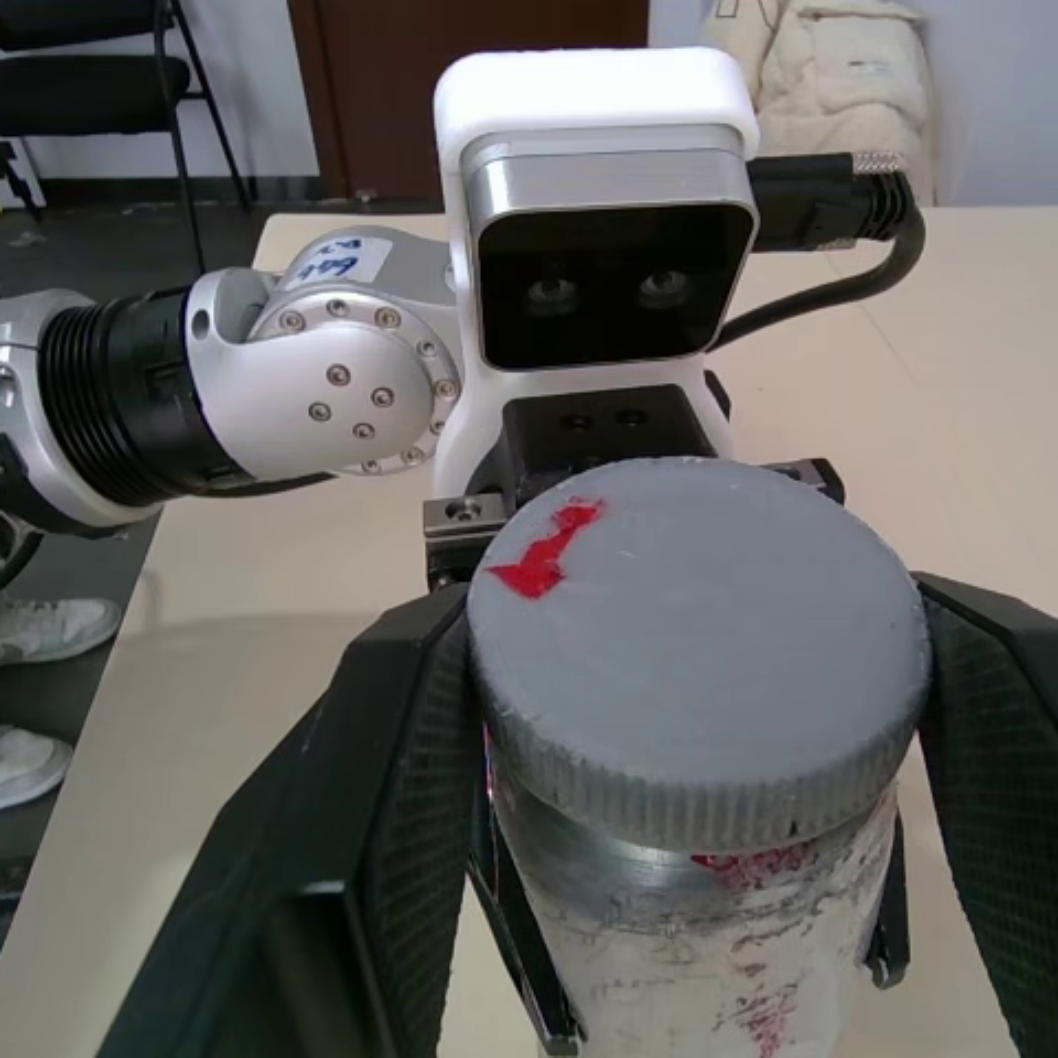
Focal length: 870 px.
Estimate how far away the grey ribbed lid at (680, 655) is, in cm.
8.4
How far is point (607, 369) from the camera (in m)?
0.170
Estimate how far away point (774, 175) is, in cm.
15.7
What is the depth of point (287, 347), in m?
0.211
